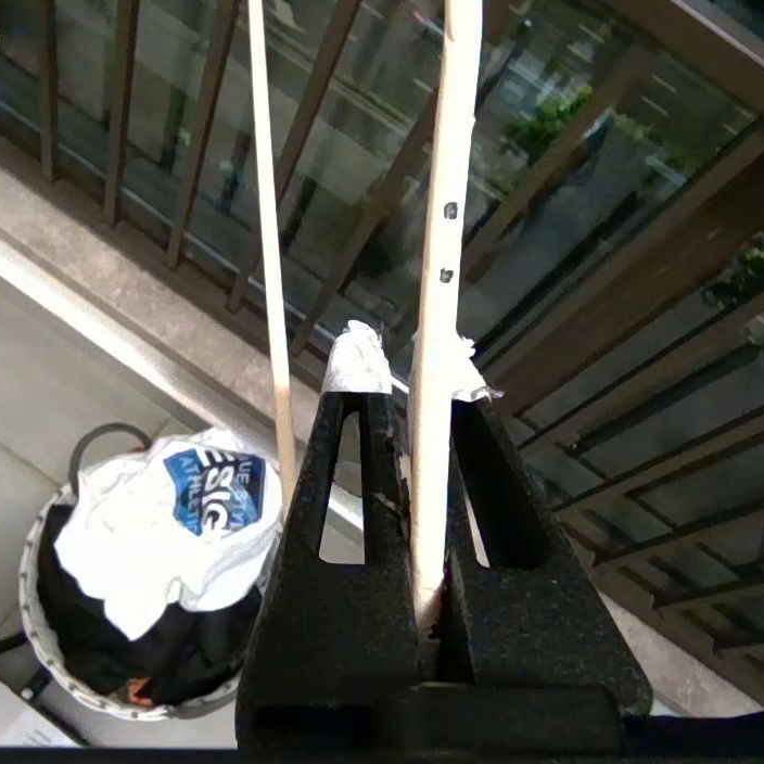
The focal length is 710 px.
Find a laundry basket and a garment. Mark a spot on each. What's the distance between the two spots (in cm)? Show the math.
Laundry basket: pixel (45, 624), depth ~ 95.5 cm
Garment: pixel (173, 520), depth ~ 92.9 cm
Difference in the image plane ~ 23.4 cm
Depth difference = 95.5 - 92.9 = 2.6 cm
Distance = sqrt(difference in the image plane**2 + depth difference**2) = sqrt(23.4**2 + 2.6**2) = 23.5 cm
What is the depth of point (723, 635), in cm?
121.4
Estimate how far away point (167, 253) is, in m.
1.195
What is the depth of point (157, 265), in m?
1.216
